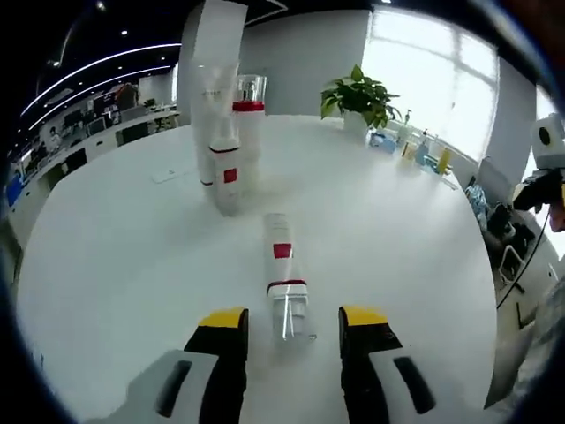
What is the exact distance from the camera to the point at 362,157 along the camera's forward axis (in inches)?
19.85

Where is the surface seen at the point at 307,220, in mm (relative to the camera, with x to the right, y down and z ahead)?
(21, -4, 231)

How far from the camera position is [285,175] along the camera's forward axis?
32.8 cm

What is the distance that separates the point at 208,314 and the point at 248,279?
47 mm

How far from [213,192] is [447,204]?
20.92 inches

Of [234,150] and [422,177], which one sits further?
[422,177]

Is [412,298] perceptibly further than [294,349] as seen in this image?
Yes

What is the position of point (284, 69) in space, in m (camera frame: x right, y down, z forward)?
(-0.093, -2.332, 2.109)

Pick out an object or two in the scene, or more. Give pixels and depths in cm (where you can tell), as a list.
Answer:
- tall white tube [214, 142]: 16.7 cm
- fallen bottle [284, 269]: 13.4 cm
- red-banded bottle [248, 124]: 18.9 cm
- white table [124, 256]

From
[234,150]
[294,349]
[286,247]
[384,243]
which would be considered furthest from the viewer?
[384,243]

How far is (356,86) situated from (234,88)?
0.801m

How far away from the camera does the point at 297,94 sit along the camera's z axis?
7.359ft

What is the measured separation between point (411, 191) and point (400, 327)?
0.353 m

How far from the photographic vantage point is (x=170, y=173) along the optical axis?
298 millimetres

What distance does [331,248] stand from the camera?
0.198 metres

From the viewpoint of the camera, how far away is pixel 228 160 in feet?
0.589

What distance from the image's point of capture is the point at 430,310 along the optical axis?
0.457 ft

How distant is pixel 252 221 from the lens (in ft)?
0.713
